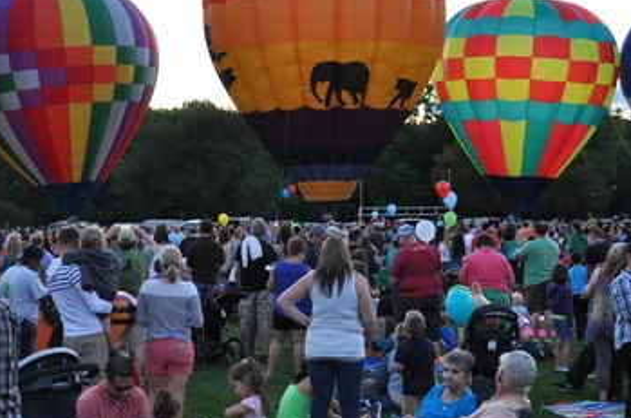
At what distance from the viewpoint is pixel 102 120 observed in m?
24.0

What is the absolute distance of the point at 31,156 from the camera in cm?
2427

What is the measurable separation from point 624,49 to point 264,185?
30.6 metres

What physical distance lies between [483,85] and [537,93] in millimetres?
1238

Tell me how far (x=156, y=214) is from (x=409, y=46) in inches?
1500

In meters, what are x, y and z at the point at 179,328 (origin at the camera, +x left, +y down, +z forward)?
(0.86, 0.76, 7.53)

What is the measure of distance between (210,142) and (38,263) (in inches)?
1983

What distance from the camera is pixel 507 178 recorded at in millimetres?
27747

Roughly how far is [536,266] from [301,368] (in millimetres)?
3995

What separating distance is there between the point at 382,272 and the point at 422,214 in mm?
33389

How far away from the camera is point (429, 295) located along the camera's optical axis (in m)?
9.52

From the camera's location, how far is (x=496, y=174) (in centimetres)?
2779

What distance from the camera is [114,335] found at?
847 centimetres

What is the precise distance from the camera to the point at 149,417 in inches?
235

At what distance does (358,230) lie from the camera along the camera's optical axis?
46.2ft

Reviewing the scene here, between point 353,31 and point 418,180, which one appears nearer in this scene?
point 353,31

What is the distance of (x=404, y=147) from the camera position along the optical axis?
61.2m

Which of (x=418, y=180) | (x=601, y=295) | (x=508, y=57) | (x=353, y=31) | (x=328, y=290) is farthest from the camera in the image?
(x=418, y=180)

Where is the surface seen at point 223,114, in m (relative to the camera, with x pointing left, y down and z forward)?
(4.62, -4.71, 59.07)

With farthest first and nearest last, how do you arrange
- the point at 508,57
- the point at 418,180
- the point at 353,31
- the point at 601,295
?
the point at 418,180 → the point at 508,57 → the point at 353,31 → the point at 601,295

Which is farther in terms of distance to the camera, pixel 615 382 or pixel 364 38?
pixel 364 38

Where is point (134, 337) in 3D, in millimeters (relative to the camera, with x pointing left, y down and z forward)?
(1353, 960, 8858)

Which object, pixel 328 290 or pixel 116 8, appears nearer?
pixel 328 290
